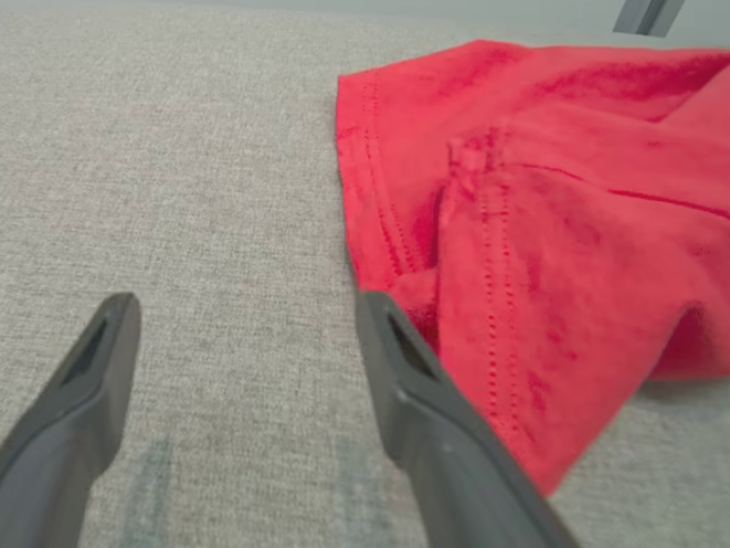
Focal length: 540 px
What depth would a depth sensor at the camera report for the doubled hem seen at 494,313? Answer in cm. 14.4
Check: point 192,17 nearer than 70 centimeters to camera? Yes.
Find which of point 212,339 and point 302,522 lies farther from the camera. point 212,339
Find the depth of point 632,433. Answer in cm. 15.3
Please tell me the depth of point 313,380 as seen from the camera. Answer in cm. 14.8
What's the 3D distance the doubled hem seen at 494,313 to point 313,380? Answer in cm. 5.0
